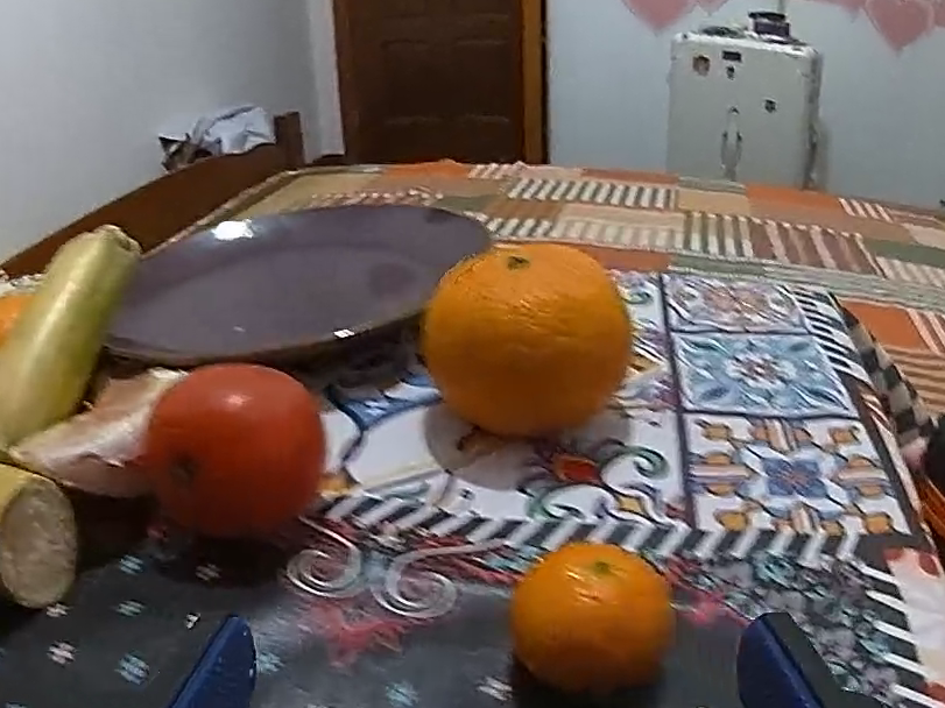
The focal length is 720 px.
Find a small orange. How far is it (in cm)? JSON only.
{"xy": [591, 617], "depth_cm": 13.6}
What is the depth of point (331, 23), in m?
2.533
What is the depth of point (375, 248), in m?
0.362
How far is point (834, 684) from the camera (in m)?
0.087
